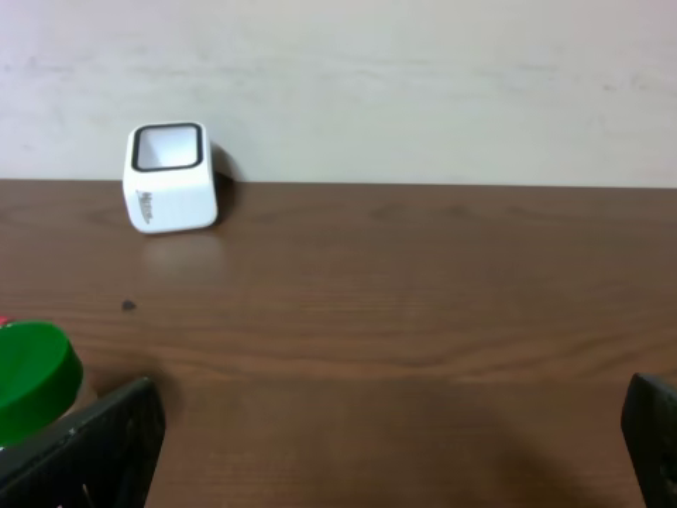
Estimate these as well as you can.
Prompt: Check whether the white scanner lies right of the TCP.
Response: no

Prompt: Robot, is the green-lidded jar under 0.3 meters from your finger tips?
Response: yes

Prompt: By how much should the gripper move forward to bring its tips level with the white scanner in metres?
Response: 0.383

